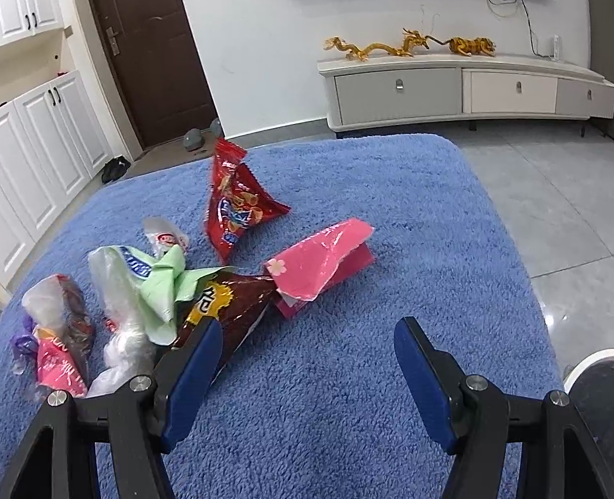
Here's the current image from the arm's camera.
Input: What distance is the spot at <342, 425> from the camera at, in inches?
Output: roughly 5.4 inches
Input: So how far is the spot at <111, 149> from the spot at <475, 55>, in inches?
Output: roughly 100.9 inches
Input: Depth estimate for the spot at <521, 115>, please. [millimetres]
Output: roughly 1175 millimetres
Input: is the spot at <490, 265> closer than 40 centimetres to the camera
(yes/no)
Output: yes
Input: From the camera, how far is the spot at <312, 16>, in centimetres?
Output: roughly 117.6 centimetres
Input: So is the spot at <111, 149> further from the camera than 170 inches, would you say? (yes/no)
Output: no
